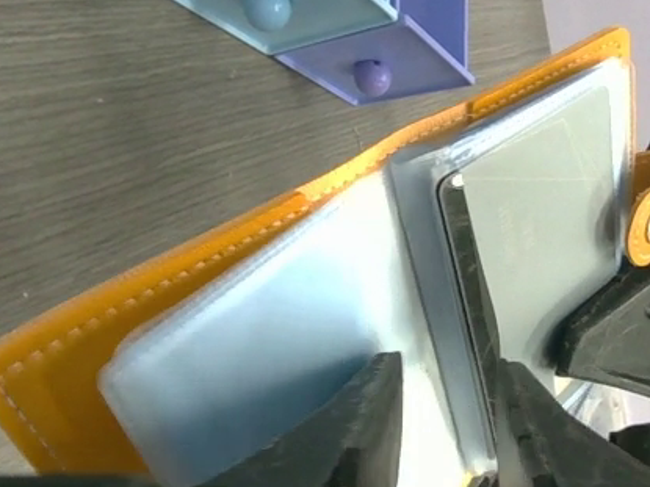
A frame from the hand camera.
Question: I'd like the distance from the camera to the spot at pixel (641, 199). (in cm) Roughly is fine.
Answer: ~16 centimeters

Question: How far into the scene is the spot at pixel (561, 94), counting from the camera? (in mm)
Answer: ~141 millimeters

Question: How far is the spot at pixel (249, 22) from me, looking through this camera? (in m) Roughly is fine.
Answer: ~0.30 meters

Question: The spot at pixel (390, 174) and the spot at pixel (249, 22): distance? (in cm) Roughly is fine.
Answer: ~19 centimeters

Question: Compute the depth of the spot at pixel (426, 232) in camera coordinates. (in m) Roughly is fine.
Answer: ~0.13 meters

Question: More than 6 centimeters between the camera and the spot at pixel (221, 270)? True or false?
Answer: True

